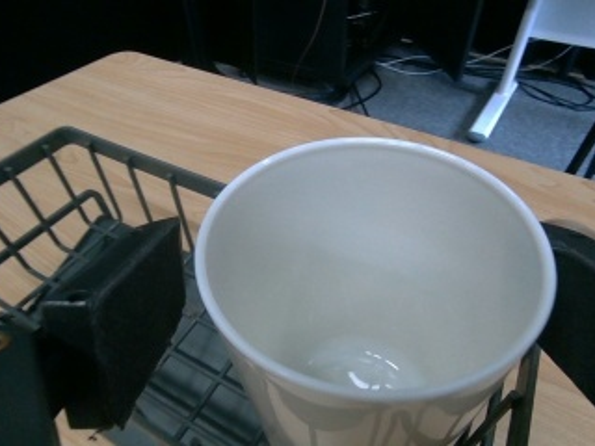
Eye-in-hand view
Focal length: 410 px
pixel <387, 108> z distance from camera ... 1593 mm.
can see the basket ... Yep.
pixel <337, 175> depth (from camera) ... 119 mm.
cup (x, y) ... <378, 251>
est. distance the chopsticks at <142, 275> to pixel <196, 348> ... Not in this picture.
